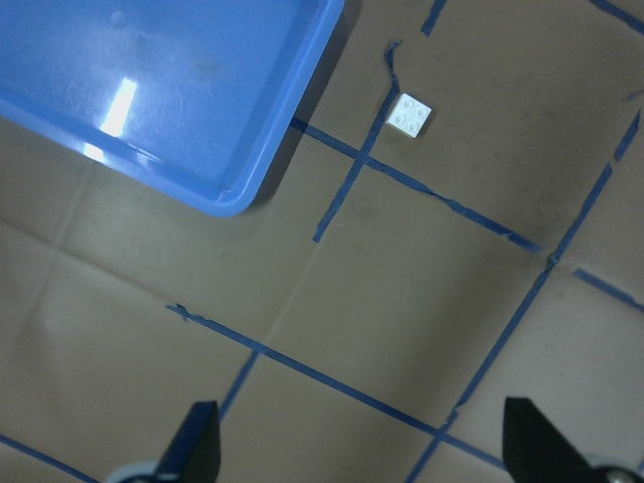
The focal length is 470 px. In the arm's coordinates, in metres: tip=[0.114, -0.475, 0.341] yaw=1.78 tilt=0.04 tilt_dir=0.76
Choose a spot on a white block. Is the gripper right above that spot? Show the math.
White block: pixel (410, 113)
Going straight down, the gripper lands at: (331, 252)
Offset right in the image ≈ 0.079 m
Offset up in the image ≈ 0.140 m
Image right, in the arm's axes = (cos(yaw), sin(yaw)) = (cos(1.78), sin(1.78)) = (-0.208, 0.978)
Image up, in the arm's axes = (-sin(yaw), cos(yaw)) = (-0.978, -0.208)
Move = offset right × image right + offset up × image up = 0.079 × (-0.208, 0.978) + 0.140 × (-0.978, -0.208) = (-0.153, 0.048) m
New position = tip + move = (0.114, -0.475) + (-0.153, 0.048) = (-0.039, -0.427) m
Length of the move = √((-0.153)² + 0.048²) = 0.160 m
Lined up (within 0.02 m)? 0.160 ≥ 0.02, so no
